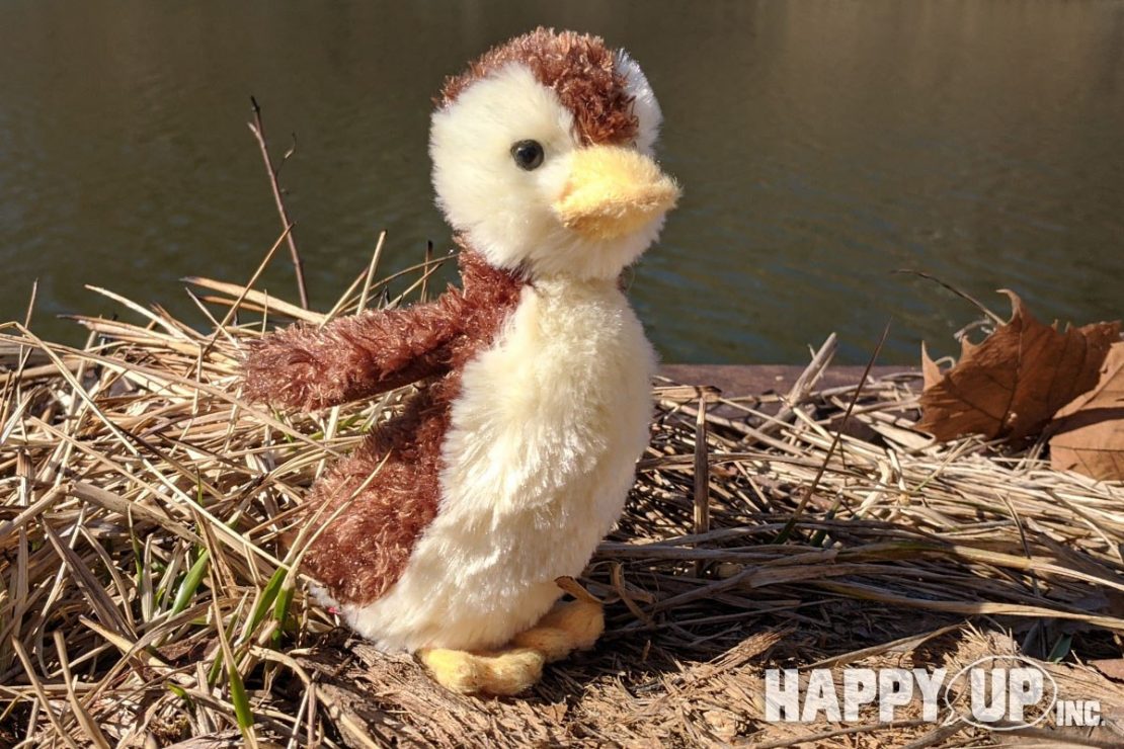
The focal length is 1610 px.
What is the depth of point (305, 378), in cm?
46.4
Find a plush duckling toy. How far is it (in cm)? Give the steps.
Location: (496, 375)
Edge pixels: (428, 666), (576, 37)
Apparent size = √((576 − 428)² + (666 − 37)²) = 646 px
Actual size ≈ 19.0 cm
Depth = focal length × actual size / apparent size = 1610 × 19.0 / 646 = 47.4 cm
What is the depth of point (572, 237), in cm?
46.5
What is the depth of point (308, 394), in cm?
46.4
